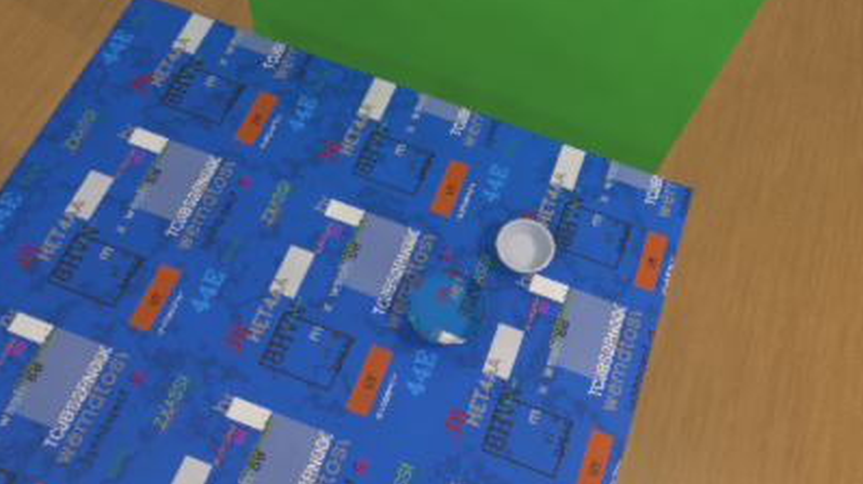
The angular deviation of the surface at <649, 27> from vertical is 0 degrees.
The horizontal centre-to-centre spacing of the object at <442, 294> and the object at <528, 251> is 4.4 in.
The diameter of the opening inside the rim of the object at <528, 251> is 2.3 in.
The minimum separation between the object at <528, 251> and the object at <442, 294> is 1.5 in.
